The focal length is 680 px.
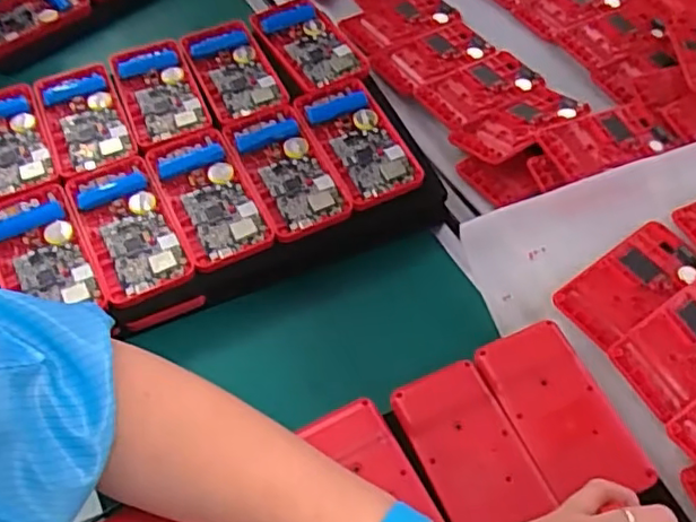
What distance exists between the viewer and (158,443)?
0.344 meters

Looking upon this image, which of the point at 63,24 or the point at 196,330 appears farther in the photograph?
the point at 63,24

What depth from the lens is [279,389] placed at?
1.564ft

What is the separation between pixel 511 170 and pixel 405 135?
9.0 cm

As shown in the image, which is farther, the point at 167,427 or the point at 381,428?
the point at 381,428

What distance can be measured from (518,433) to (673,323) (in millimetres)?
143

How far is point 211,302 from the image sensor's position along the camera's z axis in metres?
0.498

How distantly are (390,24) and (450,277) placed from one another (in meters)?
0.279

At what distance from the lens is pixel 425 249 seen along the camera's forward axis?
538 mm

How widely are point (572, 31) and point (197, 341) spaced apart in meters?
0.466

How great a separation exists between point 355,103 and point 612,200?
0.216 metres

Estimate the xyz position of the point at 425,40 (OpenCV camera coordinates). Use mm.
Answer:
(74, -210, 651)

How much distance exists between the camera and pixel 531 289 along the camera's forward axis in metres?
0.500

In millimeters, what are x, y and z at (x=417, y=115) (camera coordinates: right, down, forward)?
(61, -128, 601)

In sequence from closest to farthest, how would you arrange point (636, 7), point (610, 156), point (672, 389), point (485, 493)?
point (485, 493) < point (672, 389) < point (610, 156) < point (636, 7)

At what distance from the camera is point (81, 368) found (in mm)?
340

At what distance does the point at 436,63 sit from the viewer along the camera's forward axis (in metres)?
0.637

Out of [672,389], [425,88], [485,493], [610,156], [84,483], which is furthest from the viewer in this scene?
[425,88]

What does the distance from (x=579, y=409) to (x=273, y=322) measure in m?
0.216

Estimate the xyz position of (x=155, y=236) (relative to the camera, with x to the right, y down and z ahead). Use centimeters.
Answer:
(-13.8, -1.7, 49.1)

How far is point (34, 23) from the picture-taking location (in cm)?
65.5

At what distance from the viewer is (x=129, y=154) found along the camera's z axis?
1.728ft

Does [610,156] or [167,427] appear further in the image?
[610,156]
